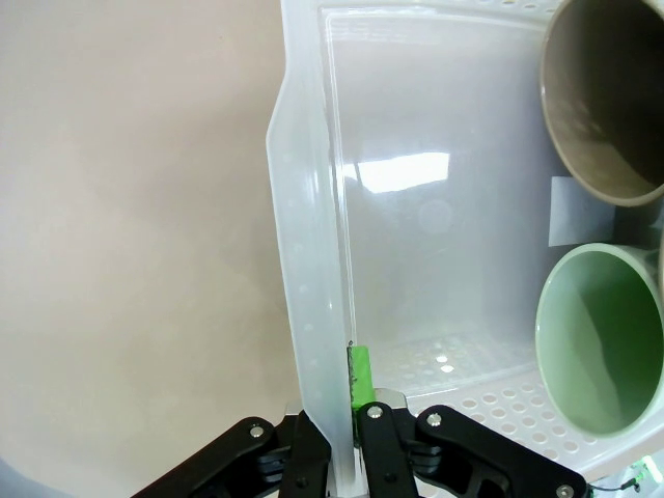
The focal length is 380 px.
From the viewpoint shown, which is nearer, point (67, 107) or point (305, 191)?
point (305, 191)

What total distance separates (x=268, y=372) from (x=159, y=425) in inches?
3.94

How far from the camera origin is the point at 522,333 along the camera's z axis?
190 millimetres

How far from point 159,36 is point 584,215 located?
241 millimetres

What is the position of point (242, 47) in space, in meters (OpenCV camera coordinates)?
(-0.043, -0.099, 0.157)

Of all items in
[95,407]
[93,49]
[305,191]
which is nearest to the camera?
[305,191]

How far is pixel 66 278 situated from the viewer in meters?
0.20

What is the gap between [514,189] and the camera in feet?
0.55

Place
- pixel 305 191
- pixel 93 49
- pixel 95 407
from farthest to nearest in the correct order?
pixel 95 407
pixel 93 49
pixel 305 191

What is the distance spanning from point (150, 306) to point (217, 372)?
2.18 inches

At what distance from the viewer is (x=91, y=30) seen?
0.15 m

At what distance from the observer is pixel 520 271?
179 millimetres

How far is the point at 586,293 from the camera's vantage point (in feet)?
0.49

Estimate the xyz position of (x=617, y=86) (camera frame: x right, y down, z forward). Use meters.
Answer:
(0.127, -0.074, 0.119)

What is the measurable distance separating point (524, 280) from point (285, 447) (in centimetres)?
15.0

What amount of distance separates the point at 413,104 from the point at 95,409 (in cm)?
28.8

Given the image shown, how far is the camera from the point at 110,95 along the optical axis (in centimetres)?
16.3

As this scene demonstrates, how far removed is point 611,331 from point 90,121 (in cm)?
29.0

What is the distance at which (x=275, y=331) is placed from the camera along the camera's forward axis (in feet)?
0.66

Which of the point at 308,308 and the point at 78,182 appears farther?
the point at 78,182

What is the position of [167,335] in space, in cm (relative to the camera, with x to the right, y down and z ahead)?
(-9.6, 4.8, 20.3)

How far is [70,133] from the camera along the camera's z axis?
0.17 m

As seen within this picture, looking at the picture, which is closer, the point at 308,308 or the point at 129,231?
the point at 308,308
